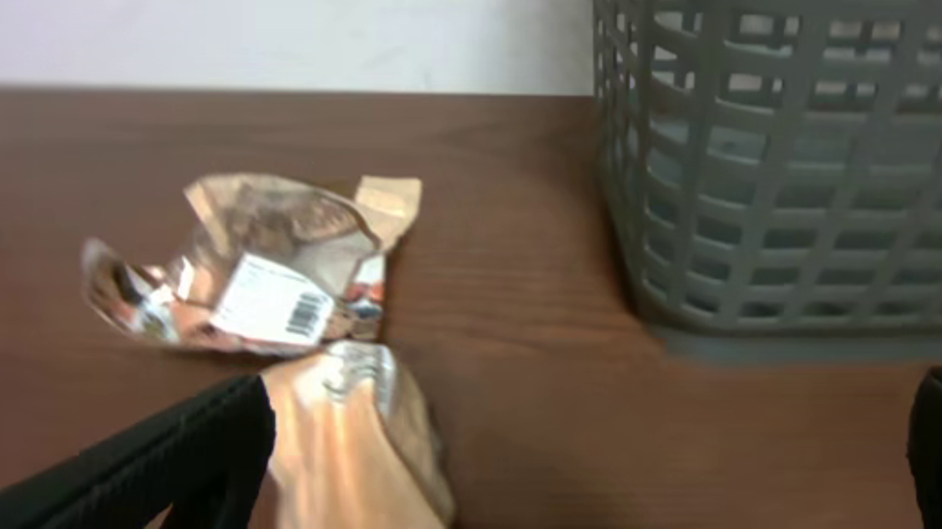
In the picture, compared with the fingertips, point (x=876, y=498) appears lower.
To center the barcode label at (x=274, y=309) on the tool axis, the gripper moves 14cm to the left and 10cm down.
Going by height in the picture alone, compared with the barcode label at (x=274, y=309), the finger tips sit lower.
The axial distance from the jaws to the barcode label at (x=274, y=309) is 17cm.
